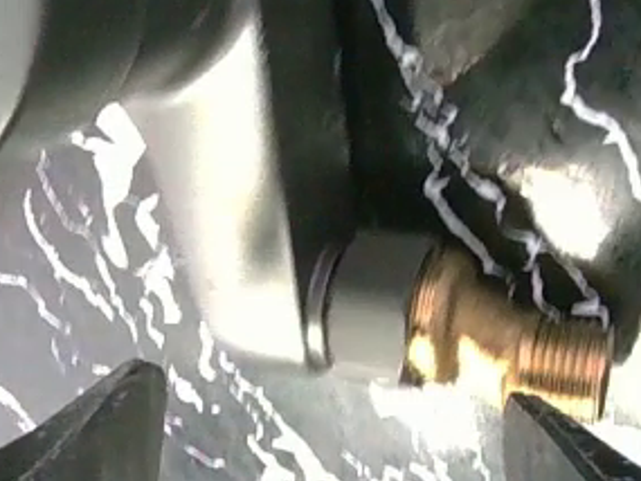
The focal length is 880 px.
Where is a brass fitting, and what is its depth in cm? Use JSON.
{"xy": [473, 342], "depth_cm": 15.9}
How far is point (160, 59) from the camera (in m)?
0.121
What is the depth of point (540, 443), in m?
0.118
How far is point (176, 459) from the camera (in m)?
0.262
